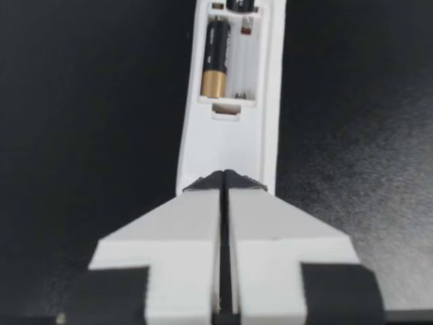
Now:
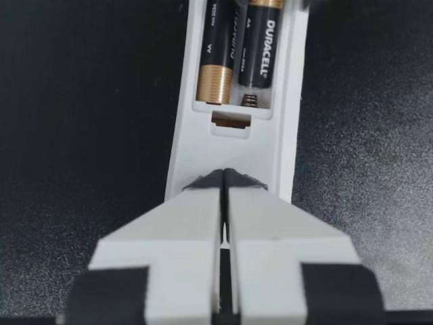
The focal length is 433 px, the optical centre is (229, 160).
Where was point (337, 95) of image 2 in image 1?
[311, 96]
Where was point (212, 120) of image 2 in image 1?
[213, 109]
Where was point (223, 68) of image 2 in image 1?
[220, 72]
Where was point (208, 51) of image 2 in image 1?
[208, 61]
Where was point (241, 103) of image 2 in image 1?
[234, 97]
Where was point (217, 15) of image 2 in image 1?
[214, 36]
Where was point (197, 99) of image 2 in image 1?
[201, 94]
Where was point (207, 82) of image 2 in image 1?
[208, 83]
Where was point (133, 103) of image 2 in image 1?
[152, 106]
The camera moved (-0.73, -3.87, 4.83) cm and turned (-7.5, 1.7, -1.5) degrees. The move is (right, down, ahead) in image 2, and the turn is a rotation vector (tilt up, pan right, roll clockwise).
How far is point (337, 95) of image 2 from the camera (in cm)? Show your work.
Same point in image 1: (311, 96)
Lens distortion: small
Without the rotation = (311, 96) rotated by (7.5, -1.7, 1.5) degrees = (302, 39)
Shift in y = 39 − 95 = -56 px
Pixels from centre = 39 − 160 = -121 px
Depth = (focal length × move down − pixels from centre × move ahead) ÷ shift = (433 × (-3.87) − (-121) × 4.83) ÷ (-56) = (-1675.71 − (-584.43)) ÷ (-56) = -1091.28 ÷ (-56) = 19.5 cm
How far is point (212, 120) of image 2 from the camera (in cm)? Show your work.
Same point in image 1: (213, 109)
Lens distortion: small
Without the rotation = (213, 109) rotated by (7.5, -1.7, 1.5) degrees = (202, 50)
Shift in y = 50 − 120 = -70 px
Pixels from centre = 50 − 160 = -110 px
Depth = (focal length × move down − pixels from centre × move ahead) ÷ shift = (433 × (-3.87) − (-110) × 4.83) ÷ (-70) = (-1675.71 − (-531.3)) ÷ (-70) = -1144.41 ÷ (-70) = 16.3 cm
